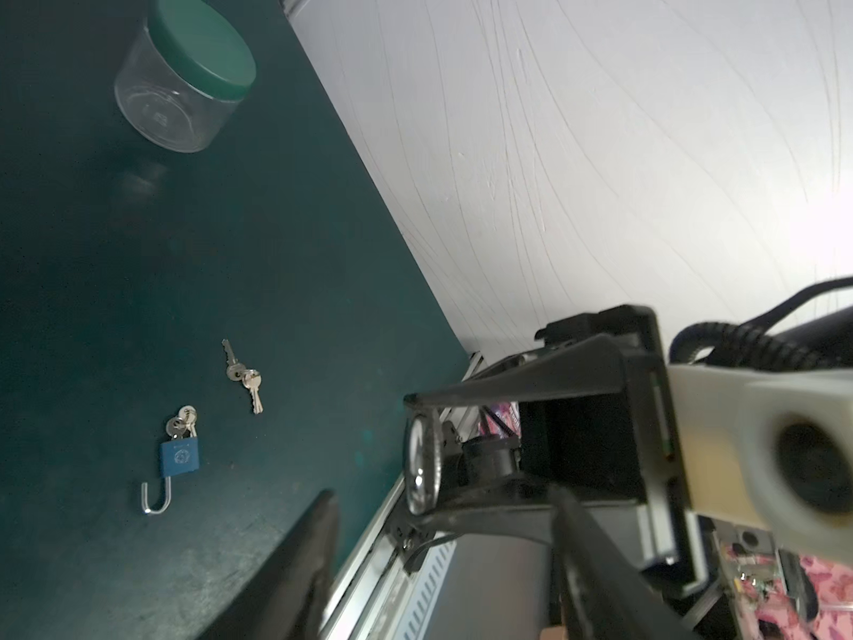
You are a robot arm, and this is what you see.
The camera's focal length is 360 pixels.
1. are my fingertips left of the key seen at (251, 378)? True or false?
False
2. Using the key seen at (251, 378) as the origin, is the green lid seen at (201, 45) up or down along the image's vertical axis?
up
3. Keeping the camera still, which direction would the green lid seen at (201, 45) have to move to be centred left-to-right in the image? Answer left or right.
right
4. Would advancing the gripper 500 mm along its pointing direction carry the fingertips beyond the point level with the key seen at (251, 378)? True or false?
True
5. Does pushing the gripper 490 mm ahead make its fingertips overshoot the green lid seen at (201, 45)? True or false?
True
